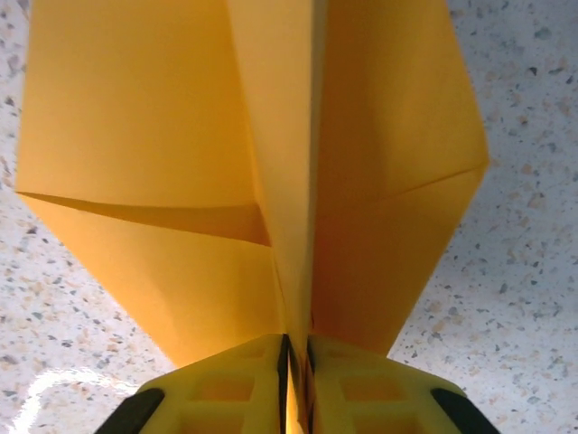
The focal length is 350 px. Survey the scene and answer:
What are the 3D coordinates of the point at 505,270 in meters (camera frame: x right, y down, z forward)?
(0.063, 0.015, 0.103)

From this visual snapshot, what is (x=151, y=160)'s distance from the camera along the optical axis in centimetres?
8.2

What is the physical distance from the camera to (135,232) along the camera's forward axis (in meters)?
0.084

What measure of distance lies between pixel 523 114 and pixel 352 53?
1.89 inches

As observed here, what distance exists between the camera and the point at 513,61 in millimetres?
87

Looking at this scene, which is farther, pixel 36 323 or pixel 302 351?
pixel 36 323

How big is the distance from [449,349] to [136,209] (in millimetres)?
101

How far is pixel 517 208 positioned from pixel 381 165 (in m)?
0.043

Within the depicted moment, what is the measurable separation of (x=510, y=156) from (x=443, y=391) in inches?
2.56

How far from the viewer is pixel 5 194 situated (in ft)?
0.323

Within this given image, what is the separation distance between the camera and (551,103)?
0.294 feet

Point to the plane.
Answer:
[163, 127]

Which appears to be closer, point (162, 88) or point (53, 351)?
point (162, 88)

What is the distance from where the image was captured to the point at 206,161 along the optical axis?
0.272ft

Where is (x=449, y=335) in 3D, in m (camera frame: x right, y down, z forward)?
(0.050, 0.036, 0.110)

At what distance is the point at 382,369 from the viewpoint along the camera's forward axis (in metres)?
0.071

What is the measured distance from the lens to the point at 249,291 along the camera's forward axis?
8.9 cm
